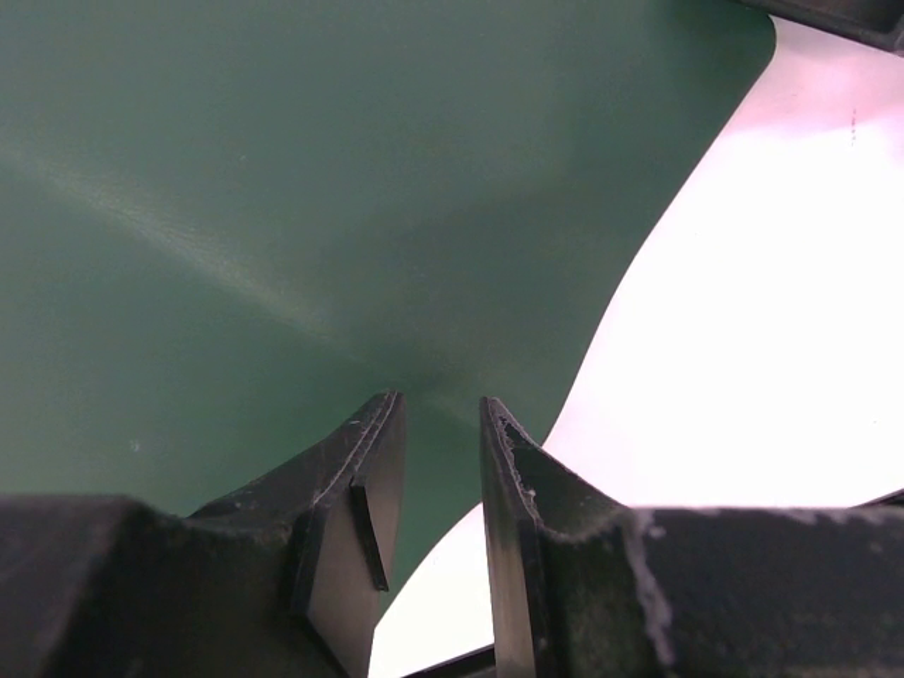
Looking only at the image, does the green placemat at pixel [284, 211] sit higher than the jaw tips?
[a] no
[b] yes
b
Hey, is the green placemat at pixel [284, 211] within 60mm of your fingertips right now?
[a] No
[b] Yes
a
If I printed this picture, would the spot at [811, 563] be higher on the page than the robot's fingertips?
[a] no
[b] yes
a
